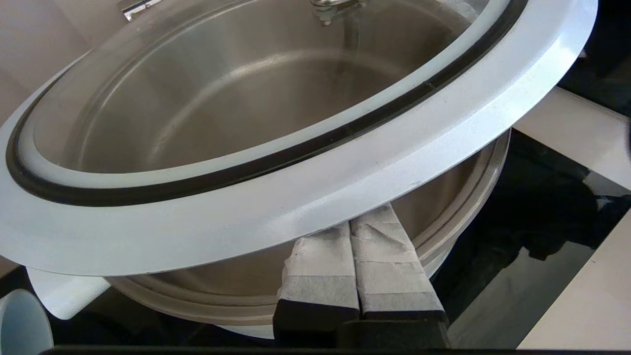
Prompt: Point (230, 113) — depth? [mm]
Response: 311 mm

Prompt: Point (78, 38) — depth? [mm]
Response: 330 mm

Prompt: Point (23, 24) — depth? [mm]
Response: 302 mm

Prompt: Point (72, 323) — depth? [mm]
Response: 273 mm

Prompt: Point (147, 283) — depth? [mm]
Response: 161 mm

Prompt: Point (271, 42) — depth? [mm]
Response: 319 mm

